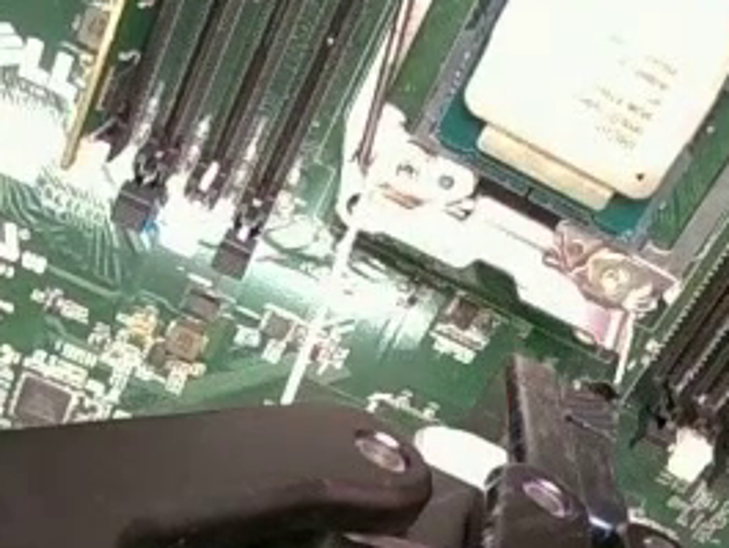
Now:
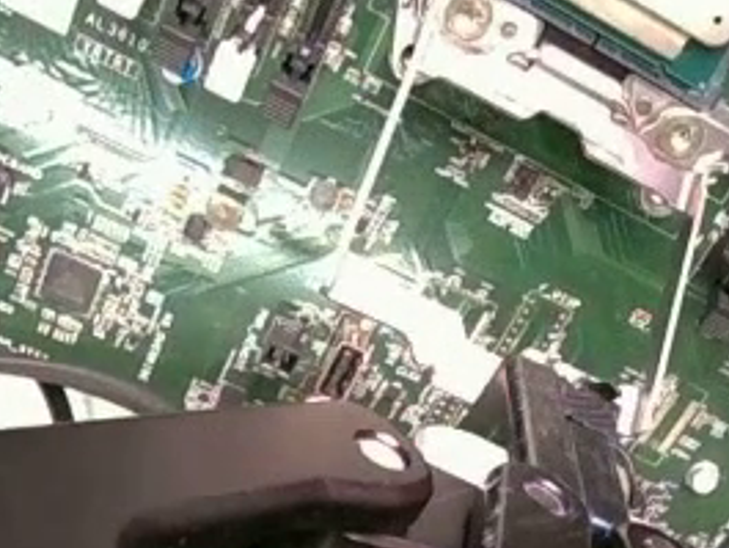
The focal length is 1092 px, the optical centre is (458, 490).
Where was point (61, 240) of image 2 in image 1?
[33, 366]
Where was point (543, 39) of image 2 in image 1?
[478, 191]
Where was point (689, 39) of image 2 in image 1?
[614, 193]
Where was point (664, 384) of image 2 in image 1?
hidden
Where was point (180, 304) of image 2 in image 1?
hidden
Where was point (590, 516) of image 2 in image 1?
on the gripper
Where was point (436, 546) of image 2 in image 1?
on the gripper
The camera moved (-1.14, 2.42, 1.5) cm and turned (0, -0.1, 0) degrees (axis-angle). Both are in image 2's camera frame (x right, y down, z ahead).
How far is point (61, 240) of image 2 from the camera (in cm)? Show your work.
Same point in image 1: (33, 366)
Lens distortion: small
With the camera's turn undone = (33, 366) rotated by (0, 0.1, 0) degrees = (35, 366)
Shift in y = 366 - 240 = 126 px
Pixels from centre = 366 - 490 = -124 px
Depth = (focal length * move down - pixels from centre * move ahead) / shift = (1092 * 2.42 - (-124) * 1.5) / 126 = (2642.64 - (-186)) / 126 = 2828.64 / 126 = 22.4 cm
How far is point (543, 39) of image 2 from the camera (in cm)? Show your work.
Same point in image 1: (478, 191)
Lens distortion: small
With the camera's turn undone = (478, 191) rotated by (0, 0.1, 0) degrees = (480, 191)
Shift in y = 191 - 39 = 152 px
Pixels from centre = 191 - 490 = -299 px
Depth = (focal length * move down - pixels from centre * move ahead) / shift = (1092 * 2.42 - (-299) * 1.5) / 152 = (2642.64 - (-448.5)) / 152 = 3091.14 / 152 = 20.3 cm
